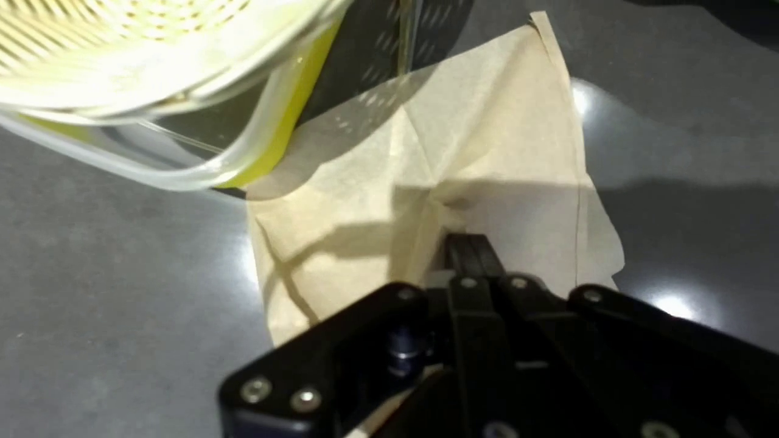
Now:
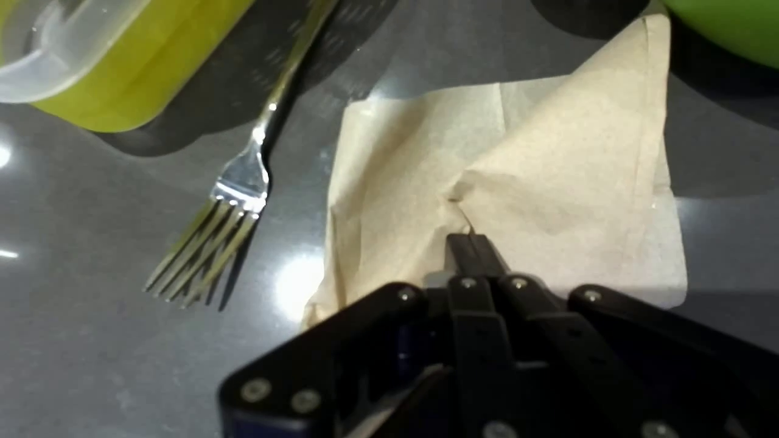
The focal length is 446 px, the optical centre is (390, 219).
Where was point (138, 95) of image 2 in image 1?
[279, 145]
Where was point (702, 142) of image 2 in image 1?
[761, 82]
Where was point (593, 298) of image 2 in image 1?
on the gripper
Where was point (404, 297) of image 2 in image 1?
on the gripper
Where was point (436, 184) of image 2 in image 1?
[559, 166]
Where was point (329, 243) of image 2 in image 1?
hidden
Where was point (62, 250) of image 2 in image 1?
[218, 307]
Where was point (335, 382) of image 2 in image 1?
on the gripper
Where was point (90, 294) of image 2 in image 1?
[263, 341]
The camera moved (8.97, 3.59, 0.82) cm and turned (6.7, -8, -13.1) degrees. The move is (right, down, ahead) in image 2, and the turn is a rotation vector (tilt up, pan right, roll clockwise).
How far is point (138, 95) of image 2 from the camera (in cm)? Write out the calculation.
Match in image 1: (279, 145)
Lens distortion: small
Corrected for the turn = (279, 145) rotated by (-6.7, 8, 13.1) degrees = (357, 183)
Disparity in x = 357 - 138 = 219 px
Pixels from centre = 357 - 390 = -33 px
Depth = (focal length * move right - pixels from centre * move ahead) / disparity = (446 * 8.97 - (-33) * 0.82) / 219 = (4000.62 - (-27.06)) / 219 = 4027.68 / 219 = 18.4 cm
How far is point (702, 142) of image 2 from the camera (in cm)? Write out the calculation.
Match in image 1: (761, 82)
Lens distortion: small
Corrected for the turn = (761, 82) rotated by (-6.7, 8, 13.1) degrees = (891, 226)
Disparity in x = 891 - 702 = 189 px
Pixels from centre = 891 - 390 = 501 px
Depth = (focal length * move right - pixels from centre * move ahead) / disparity = (446 * 8.97 - 501 * 0.82) / 189 = (4000.62 - 410.82) / 189 = 3589.8 / 189 = 19.0 cm
